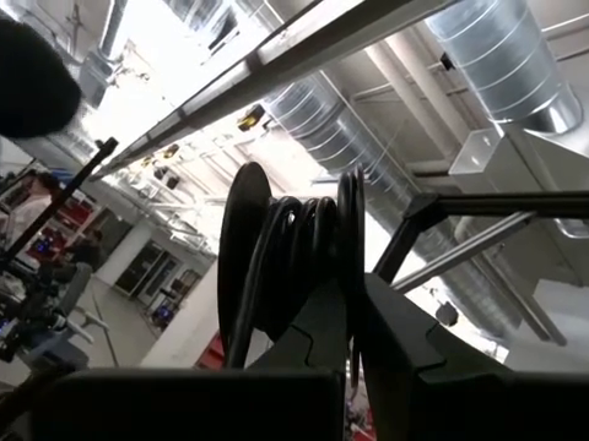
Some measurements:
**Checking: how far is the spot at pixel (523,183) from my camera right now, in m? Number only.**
1.89

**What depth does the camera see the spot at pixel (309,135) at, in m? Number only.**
2.97

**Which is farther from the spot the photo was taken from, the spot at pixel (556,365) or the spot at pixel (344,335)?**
spot at pixel (556,365)

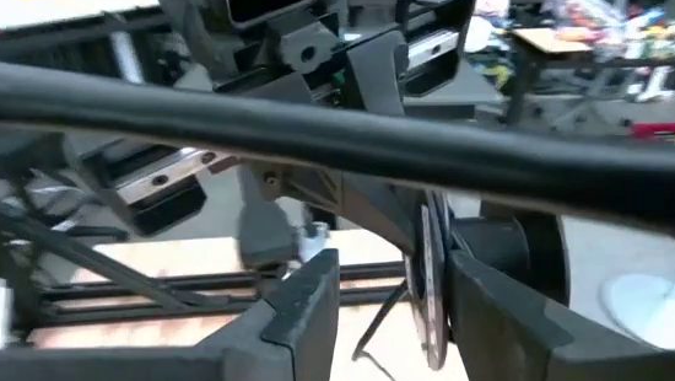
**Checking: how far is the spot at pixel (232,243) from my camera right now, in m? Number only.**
0.75

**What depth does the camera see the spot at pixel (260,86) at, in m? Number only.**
0.14

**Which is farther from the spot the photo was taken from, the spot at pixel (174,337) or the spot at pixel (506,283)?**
spot at pixel (174,337)

